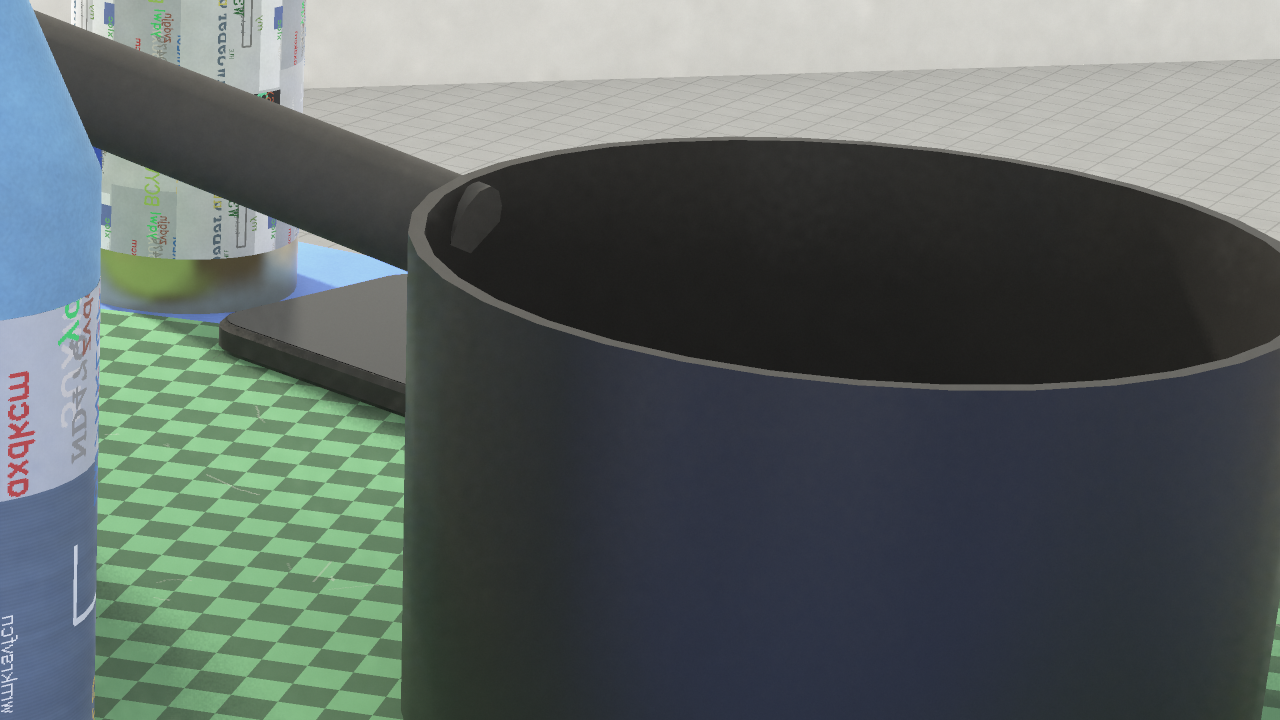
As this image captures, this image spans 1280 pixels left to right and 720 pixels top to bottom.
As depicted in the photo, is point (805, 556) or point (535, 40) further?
point (535, 40)

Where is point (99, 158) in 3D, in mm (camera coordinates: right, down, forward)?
(-142, -53, 897)

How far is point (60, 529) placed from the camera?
546 mm

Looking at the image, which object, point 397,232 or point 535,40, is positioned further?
point 535,40

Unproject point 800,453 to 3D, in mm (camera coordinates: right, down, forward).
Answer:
(26, 15, 563)

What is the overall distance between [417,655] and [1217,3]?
4136mm

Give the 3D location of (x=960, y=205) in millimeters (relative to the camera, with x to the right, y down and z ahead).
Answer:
(67, -32, 716)

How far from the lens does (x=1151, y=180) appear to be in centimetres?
400.7

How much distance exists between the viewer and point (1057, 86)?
4.461 m

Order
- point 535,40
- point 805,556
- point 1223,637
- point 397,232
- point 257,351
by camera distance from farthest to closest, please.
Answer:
point 535,40, point 257,351, point 397,232, point 1223,637, point 805,556

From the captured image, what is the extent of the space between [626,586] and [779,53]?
3.869 m

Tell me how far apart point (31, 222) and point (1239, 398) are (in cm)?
20.7

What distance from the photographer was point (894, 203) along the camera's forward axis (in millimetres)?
719

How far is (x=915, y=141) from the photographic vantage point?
13.518ft

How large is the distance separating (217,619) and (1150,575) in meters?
0.206

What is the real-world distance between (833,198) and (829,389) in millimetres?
166

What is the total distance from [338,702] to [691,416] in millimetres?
128

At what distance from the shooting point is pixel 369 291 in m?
0.897

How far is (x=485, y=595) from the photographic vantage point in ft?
1.985

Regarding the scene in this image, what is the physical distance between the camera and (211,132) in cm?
68.0

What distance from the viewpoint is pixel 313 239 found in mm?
3542

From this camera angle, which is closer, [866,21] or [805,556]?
[805,556]

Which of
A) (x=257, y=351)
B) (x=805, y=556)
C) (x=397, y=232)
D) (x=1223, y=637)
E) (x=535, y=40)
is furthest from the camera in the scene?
(x=535, y=40)
